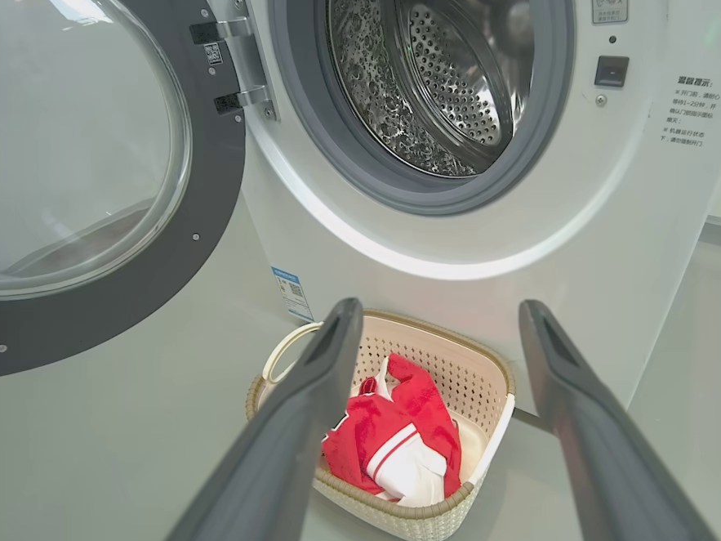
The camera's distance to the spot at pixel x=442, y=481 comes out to forty centimetres.
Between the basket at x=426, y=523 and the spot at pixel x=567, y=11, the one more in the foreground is the spot at pixel x=567, y=11.
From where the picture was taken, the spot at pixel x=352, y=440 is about thirty-nine centimetres away.
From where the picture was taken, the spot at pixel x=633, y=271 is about thirty centimetres away.
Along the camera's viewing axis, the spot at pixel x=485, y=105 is sixty-one centimetres out.
